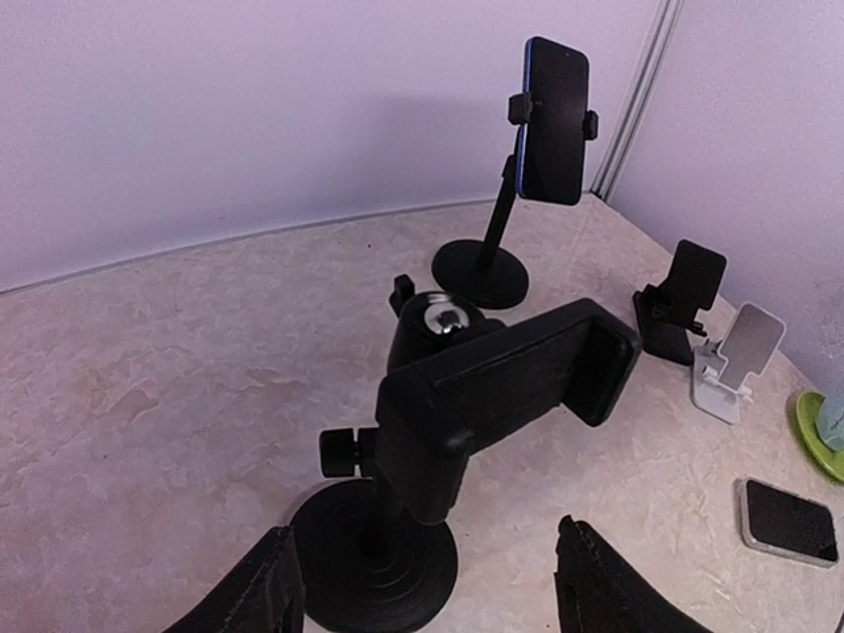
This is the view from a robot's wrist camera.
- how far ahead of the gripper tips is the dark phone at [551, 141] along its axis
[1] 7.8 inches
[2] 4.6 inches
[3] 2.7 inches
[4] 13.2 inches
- [4] 13.2 inches
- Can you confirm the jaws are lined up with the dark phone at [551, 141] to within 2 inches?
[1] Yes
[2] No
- [2] No
